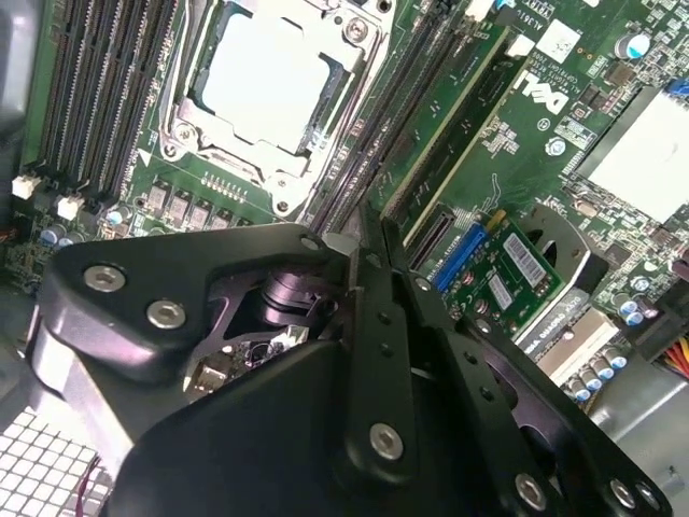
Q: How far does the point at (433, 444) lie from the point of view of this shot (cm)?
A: It's about 7.5cm away.
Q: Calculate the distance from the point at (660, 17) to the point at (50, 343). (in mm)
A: Roughly 218mm.
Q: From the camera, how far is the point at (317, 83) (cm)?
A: Estimated at 17.1cm.
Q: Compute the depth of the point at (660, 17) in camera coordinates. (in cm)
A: The depth is 16.1cm.
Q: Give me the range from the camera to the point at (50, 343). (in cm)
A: The camera is 6.9cm from the point at (50, 343).
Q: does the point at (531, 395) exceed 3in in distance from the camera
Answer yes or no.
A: Yes.
